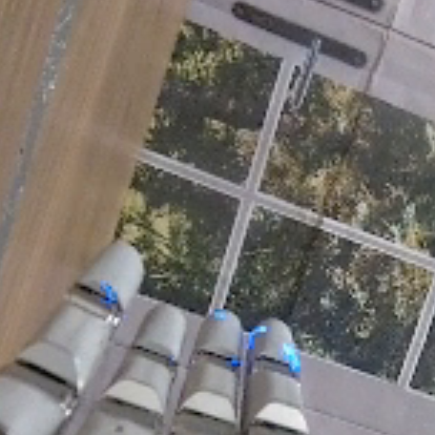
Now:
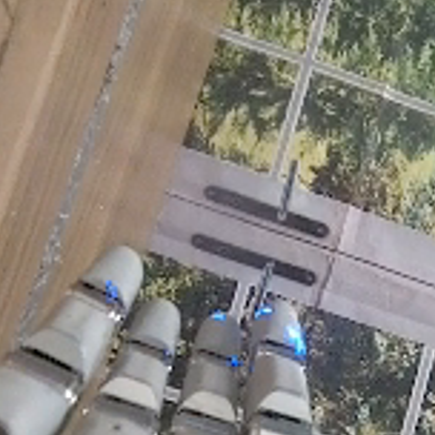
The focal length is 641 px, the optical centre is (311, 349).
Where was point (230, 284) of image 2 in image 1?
[273, 62]
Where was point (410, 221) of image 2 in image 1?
out of view
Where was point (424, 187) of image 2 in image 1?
out of view
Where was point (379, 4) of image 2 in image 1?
out of view
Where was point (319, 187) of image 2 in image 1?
out of view
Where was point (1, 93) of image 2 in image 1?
out of view
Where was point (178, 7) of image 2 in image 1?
out of view
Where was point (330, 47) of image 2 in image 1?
out of view
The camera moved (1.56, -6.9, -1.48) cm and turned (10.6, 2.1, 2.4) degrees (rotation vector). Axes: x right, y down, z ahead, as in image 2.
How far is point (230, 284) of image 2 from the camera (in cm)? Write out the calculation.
Match in image 1: (273, 62)
Lens distortion: small, but non-square pixels can throw off triangulation
Depth by eye ≈ 62.4 cm
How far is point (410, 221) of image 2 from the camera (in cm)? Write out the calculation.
Match in image 1: out of view, so can't triangulate
Depth by eye ≈ 64.4 cm
